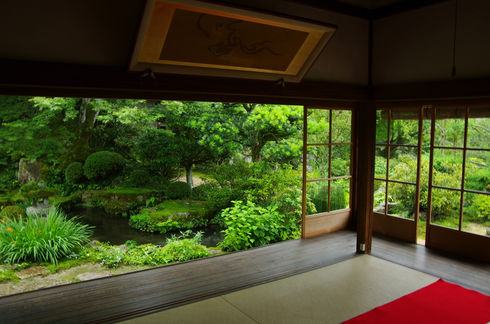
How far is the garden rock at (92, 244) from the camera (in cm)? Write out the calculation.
Endpoints: (85, 246), (99, 242)
True size ≈ 24.6 cm
Size in the image = √((99 - 85)² + (246 - 242)²) = 15 px
Focal length ≈ 370 px
Distance from the camera = focal length · true size / size in the image = 370 · 24.6 / 15 = 606.8 cm
